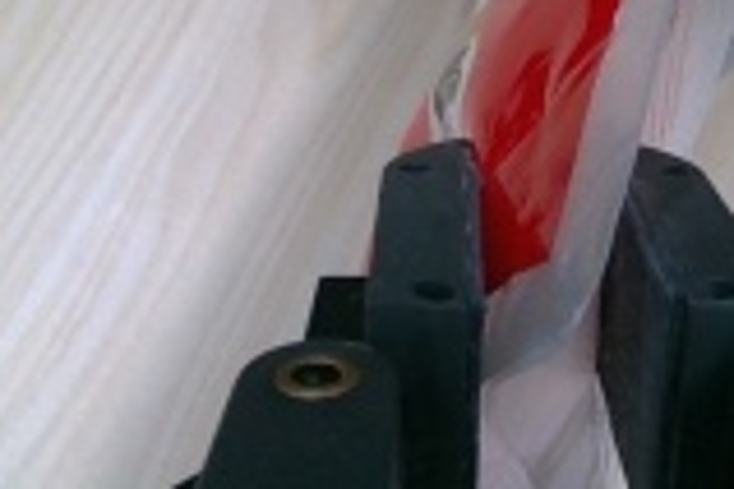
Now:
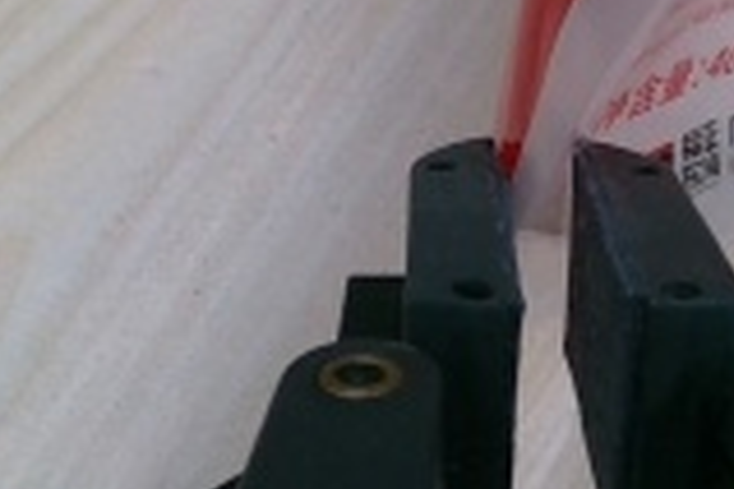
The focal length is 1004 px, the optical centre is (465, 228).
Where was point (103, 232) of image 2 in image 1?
out of view
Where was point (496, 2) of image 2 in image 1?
hidden
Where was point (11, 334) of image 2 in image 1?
out of view
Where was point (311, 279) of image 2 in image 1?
out of view
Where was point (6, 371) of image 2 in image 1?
out of view
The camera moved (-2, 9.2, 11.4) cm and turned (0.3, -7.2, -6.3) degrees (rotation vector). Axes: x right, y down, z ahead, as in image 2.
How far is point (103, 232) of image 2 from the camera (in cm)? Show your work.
Match in image 1: out of view, so can't triangulate
Depth ≈ 17.6 cm
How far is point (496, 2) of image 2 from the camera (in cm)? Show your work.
Match in image 1: hidden, so can't triangulate
Depth ≈ 20.0 cm
